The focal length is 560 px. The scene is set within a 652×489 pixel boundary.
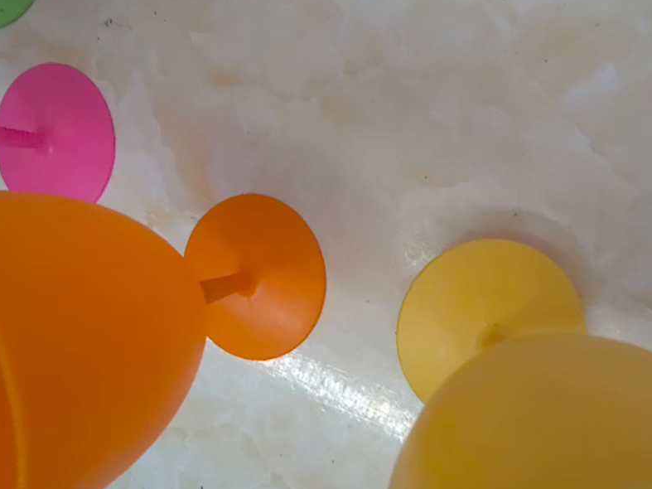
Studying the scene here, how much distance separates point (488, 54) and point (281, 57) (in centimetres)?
9.3

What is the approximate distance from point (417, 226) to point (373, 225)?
20 mm

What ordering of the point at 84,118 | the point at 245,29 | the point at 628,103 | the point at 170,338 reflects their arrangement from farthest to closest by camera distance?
the point at 84,118 > the point at 245,29 > the point at 628,103 > the point at 170,338

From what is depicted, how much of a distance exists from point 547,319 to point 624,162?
2.61 inches

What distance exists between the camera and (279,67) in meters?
0.260

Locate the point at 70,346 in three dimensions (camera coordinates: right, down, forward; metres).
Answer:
(-0.051, 0.019, 0.116)

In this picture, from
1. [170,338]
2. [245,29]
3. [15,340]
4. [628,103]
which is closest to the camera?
[15,340]

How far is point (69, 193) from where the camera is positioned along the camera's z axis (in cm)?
30.2

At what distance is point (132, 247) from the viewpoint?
0.155 meters

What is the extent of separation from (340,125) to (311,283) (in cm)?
6.8

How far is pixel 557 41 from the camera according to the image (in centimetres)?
21.9

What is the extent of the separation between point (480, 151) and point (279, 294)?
0.361 feet

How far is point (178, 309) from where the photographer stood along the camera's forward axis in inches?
6.29

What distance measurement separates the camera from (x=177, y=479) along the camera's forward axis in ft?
0.966

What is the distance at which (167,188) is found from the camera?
284 millimetres

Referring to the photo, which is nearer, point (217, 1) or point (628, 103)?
point (628, 103)

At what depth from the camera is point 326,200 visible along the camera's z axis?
0.257 meters

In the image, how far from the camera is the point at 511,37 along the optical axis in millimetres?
225

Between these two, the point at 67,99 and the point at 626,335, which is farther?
the point at 67,99

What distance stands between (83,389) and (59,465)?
14 millimetres

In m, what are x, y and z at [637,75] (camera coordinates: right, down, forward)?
(0.122, -0.062, 0.210)

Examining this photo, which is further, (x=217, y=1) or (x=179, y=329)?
(x=217, y=1)

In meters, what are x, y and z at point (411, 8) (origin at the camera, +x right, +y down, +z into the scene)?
(0.037, -0.093, 0.238)
